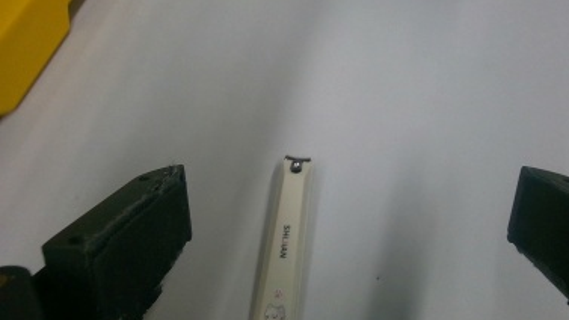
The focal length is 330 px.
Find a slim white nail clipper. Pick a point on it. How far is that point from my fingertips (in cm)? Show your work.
Where the fingertips would meet: at (347, 177), depth ≈ 11.4 cm
Slim white nail clipper: at (276, 302), depth ≈ 11.4 cm
Forward = object depth - fingertip depth = 11.4 - 11.4 = 0.0 cm
Right of the fingertips ≈ -2.5 cm
Down from the fingertips ≈ 4.4 cm
Total distance = sqrt(forward^2 + right^2 + down^2) = sqrt(0.0^2 + (-2.5)^2 + 4.4^2) = 5.1 cm
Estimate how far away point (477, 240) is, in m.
0.135
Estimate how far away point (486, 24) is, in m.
0.177
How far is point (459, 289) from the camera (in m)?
0.127
